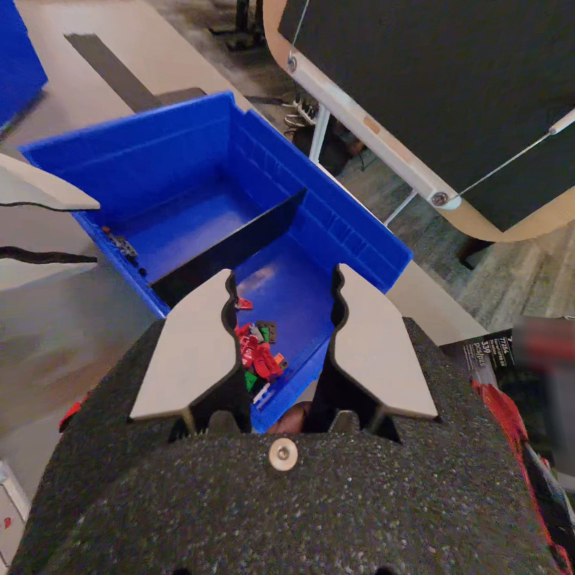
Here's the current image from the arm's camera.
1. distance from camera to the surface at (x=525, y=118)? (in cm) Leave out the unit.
16.9
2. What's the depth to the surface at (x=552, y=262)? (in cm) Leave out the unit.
176.8
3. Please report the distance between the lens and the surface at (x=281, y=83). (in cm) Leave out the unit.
179.6
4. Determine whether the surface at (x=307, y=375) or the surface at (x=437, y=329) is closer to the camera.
surface at (x=307, y=375)
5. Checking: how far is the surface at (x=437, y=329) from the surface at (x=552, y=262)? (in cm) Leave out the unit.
224.2
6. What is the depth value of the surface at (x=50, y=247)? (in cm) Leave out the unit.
25.9
